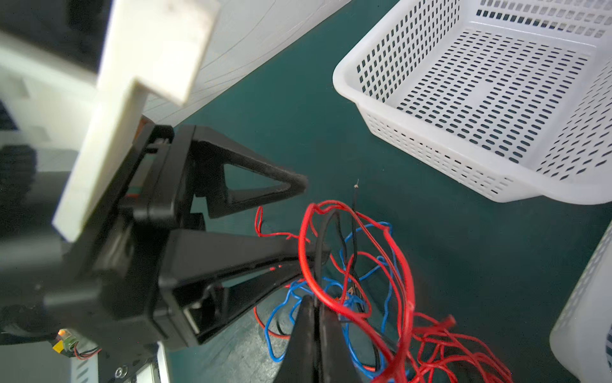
distance camera the surface at (194, 134)
Measure in millimetres. Return JSON. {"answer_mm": 134}
Which is the more faraway one, the surface at (211, 190) or the surface at (398, 35)? Return JSON. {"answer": "surface at (398, 35)"}
Can you tell how far the surface at (438, 251) is from the camera? Measure in millimetres. Return JSON. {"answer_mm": 243}
Say whether the surface at (550, 143) sits closer to the lens than the surface at (251, 26) does. Return JSON. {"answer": true}
What's the z-distance of the surface at (111, 130) from the camera? Measure in millimetres. Return JSON. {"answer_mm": 64}
Checking: how far is the surface at (550, 143) from the surface at (398, 35)? Measure in millimetres. Return JSON. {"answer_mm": 224}
